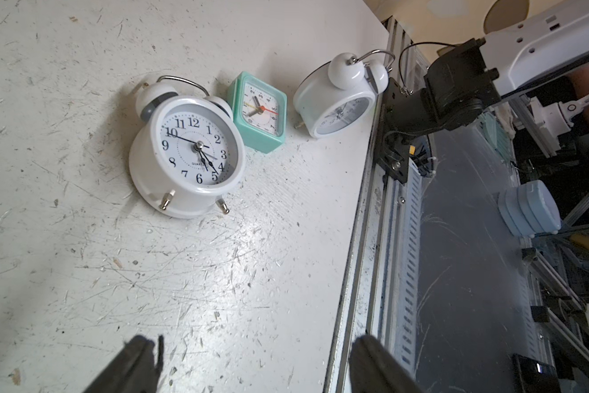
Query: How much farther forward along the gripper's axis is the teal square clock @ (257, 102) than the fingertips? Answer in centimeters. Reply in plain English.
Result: Close to 24.6 centimetres.
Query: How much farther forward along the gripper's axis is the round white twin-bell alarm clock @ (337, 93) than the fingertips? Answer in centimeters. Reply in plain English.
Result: Close to 24.9 centimetres.
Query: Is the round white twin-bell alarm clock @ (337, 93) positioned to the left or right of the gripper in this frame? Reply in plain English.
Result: It's right for the round white twin-bell alarm clock @ (337, 93).
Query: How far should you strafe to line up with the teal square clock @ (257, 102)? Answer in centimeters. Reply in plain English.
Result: Roughly 0.4 centimetres to the right.
